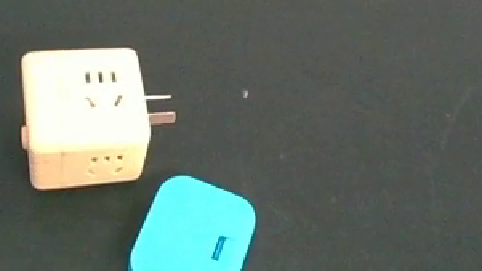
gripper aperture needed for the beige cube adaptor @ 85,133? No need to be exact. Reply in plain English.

The width of the beige cube adaptor @ 85,133 is 7 centimeters.

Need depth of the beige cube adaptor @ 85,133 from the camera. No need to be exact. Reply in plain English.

Along the camera's viewing axis, the beige cube adaptor @ 85,133 is 30 centimeters out.

